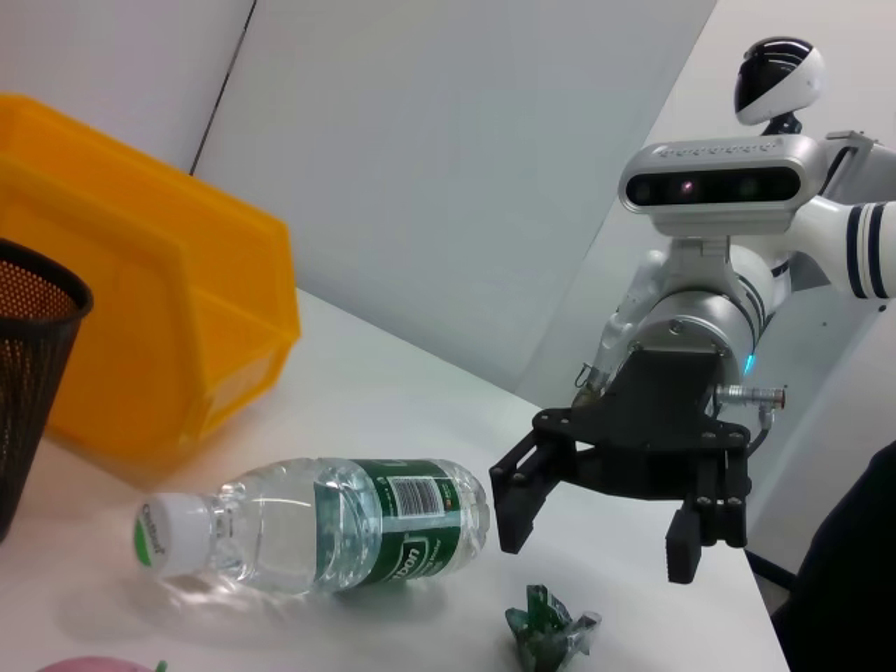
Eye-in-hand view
Operator: To slip past the bottle cap at x=175, y=524 without contact, should the gripper travel along the right or left part of the frame? Answer in JSON.
Robot: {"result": "right"}
Operator: If I push the bottle cap at x=175, y=524 from its left side, will it move away from the centre or toward the centre of the photo? Answer in JSON.
Robot: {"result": "toward the centre"}
